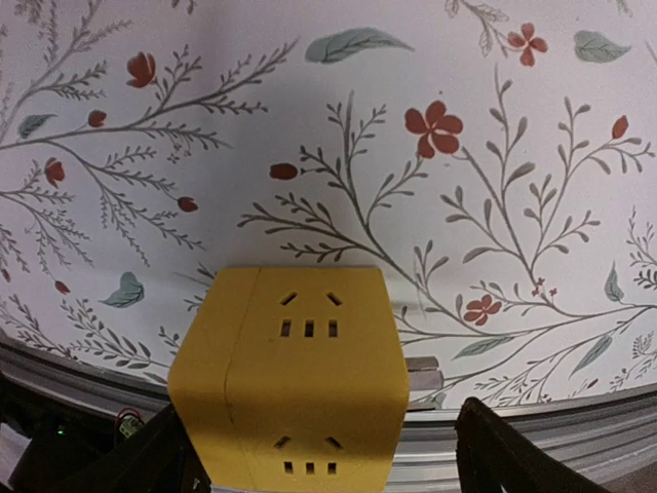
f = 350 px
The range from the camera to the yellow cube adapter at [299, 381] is 75 mm.
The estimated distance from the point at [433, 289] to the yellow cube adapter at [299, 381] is 74 mm.
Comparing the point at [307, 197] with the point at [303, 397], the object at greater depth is the point at [307, 197].
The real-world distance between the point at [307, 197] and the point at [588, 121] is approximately 110 mm.
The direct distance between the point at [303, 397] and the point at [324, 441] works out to 16 mm.
